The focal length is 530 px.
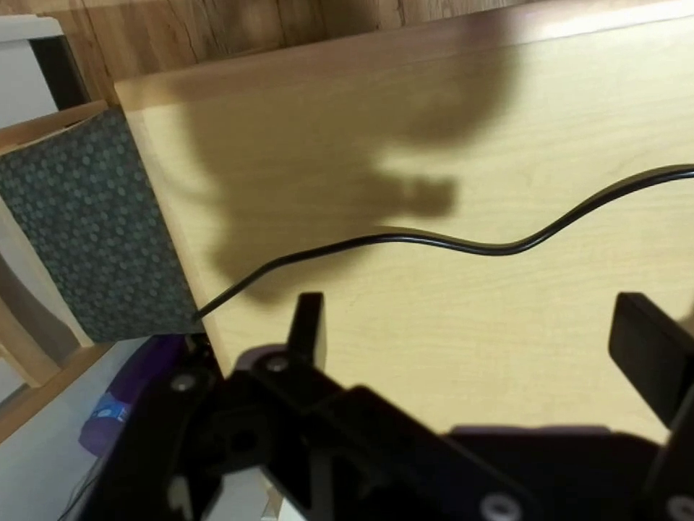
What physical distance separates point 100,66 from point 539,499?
1.489 metres

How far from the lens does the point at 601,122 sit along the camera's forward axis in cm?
39.4

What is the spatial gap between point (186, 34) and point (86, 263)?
1.993 ft

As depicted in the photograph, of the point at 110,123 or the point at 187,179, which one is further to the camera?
the point at 110,123

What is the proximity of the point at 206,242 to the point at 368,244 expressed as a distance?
160 millimetres

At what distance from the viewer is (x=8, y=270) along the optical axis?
3.440ft

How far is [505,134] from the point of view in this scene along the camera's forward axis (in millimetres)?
414

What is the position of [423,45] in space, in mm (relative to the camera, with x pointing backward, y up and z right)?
(-400, 162, 58)

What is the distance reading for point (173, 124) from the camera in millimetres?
475

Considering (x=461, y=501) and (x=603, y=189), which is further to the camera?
(x=603, y=189)

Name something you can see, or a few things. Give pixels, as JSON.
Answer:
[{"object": "black cable", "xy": [492, 249]}]

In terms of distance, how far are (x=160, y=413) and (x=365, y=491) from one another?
0.041m

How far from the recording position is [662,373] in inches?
5.10

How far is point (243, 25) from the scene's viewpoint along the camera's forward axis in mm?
1205

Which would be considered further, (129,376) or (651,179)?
(129,376)

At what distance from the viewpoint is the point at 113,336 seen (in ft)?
3.406

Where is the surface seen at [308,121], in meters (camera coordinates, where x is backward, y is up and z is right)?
(-0.446, 0.117, -0.032)

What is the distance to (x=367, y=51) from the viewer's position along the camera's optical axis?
0.412 metres
